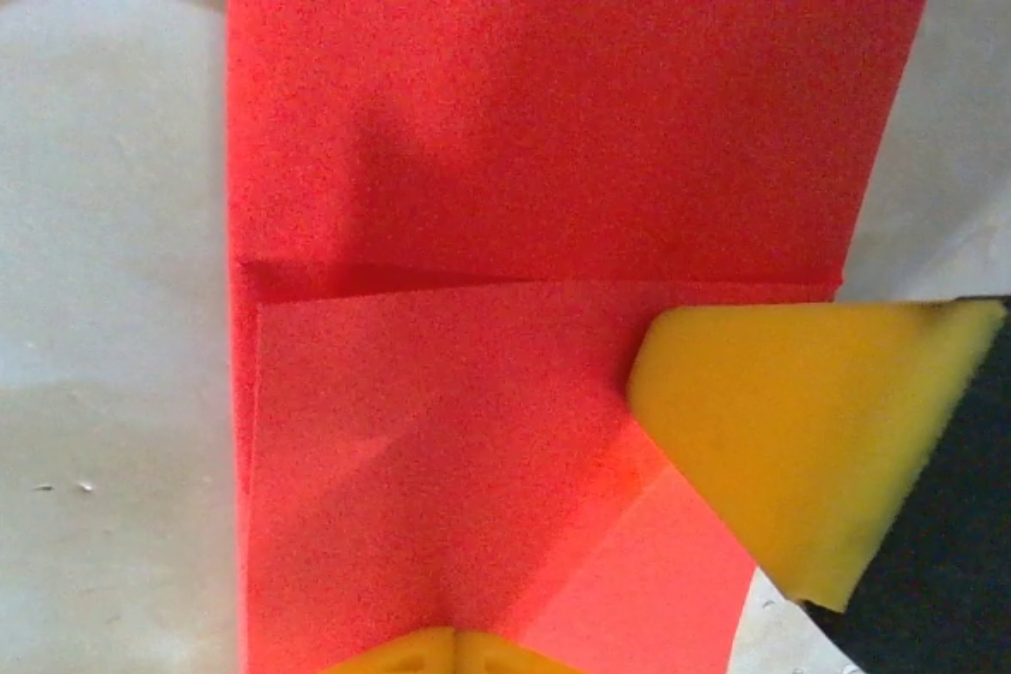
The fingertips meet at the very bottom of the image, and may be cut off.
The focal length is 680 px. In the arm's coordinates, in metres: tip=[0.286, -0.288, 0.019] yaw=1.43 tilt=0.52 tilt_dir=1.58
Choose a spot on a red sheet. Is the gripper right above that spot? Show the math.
Red sheet: at (478, 188)
Going straight down, the gripper lands at: (439, 645)
Gap right in the picture ≈ 0.004 m
Gap up in the picture ≈ 0.062 m
Picture right, in the arm's axes = (cos(yaw), sin(yaw)) = (cos(1.43), sin(1.43)) = (0.140, 0.990)
Picture up, in the arm's axes = (-sin(yaw), cos(yaw)) = (-0.990, 0.140)
Move = gap right × picture right + gap up × picture up = 0.004 × (0.140, 0.990) + 0.062 × (-0.990, 0.140) = (-0.061, 0.013) m
New position = tip + move = (0.286, -0.288) + (-0.061, 0.013) = (0.225, -0.275) m
Length of the move = √((-0.061)² + 0.013²) = 0.062 m
Lined up (within 0.02 m)? 0.062 ≥ 0.02, so no
